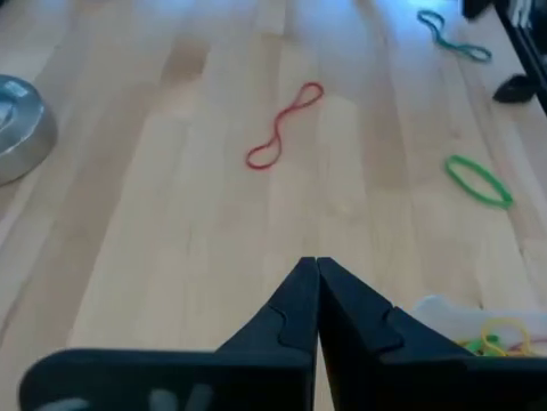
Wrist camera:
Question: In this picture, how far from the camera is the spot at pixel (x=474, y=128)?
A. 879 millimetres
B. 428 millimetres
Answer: B

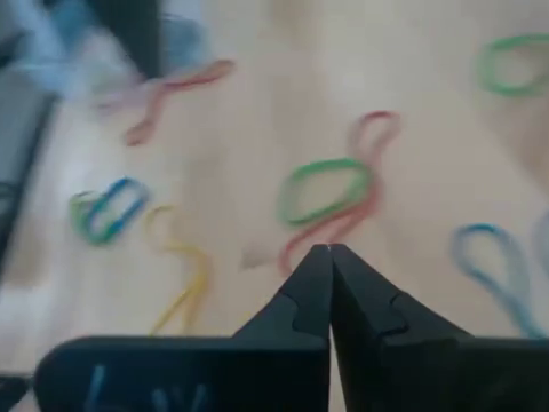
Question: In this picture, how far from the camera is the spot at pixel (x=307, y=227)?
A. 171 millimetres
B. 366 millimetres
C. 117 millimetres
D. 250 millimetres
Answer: D

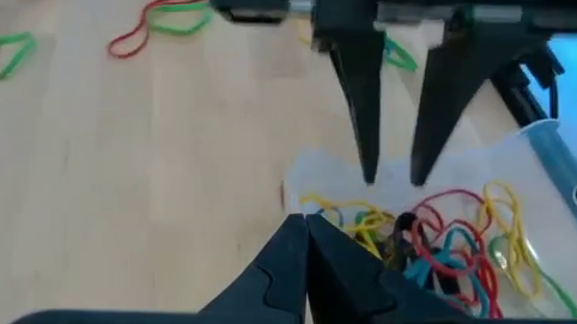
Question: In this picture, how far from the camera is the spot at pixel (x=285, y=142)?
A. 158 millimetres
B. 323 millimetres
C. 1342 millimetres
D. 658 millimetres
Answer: B

